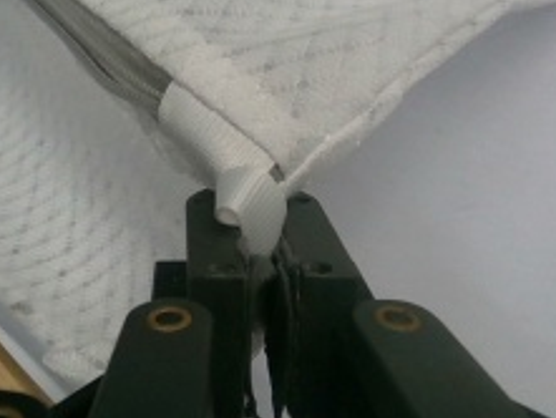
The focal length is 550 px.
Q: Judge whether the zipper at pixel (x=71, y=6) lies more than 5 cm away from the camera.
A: Yes.
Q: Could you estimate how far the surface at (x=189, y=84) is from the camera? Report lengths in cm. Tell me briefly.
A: The surface at (x=189, y=84) sits about 9.9 cm away.
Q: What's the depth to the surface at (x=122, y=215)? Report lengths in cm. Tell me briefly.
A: The camera is 14.5 cm from the surface at (x=122, y=215).
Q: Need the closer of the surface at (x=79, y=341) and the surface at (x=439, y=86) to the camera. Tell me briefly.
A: The surface at (x=79, y=341) is in front.
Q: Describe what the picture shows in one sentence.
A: A black two-fingered gripper is holding a white fabric tab at the corner of a white, textured fabric item with a grey zipper along its edge.
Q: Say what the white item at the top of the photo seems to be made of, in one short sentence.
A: It seems to be made of textured, woven or knitted fabric.
